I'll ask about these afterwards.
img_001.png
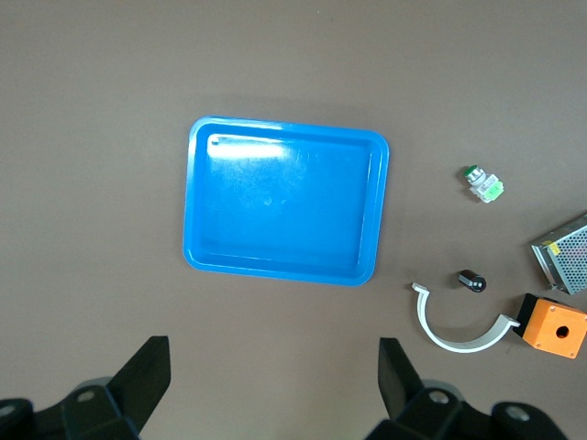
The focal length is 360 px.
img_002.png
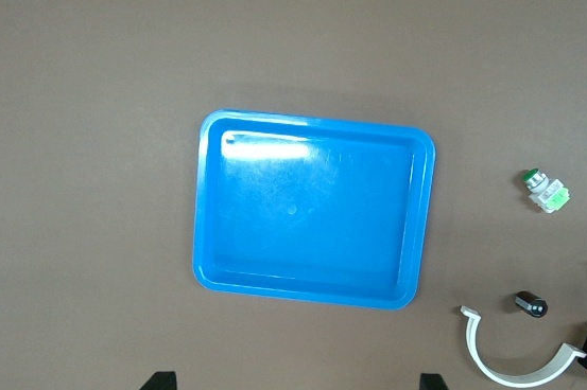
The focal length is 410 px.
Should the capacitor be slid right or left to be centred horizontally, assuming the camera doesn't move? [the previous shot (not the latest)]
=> left
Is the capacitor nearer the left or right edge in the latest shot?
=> right
